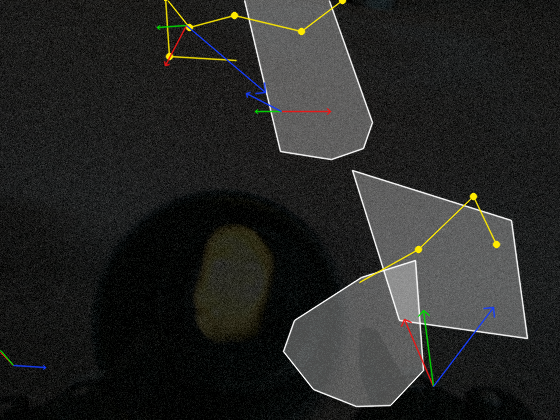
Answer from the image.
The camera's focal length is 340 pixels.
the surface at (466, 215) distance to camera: 11.9 inches.
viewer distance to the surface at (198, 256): 11.8 inches.
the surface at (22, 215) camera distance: 12.9 inches.
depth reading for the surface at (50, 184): 13.0 inches.
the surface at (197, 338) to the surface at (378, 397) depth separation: 6.9 inches.
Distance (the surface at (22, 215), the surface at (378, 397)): 14.2 inches.
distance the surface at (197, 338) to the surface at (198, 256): 2.8 inches.
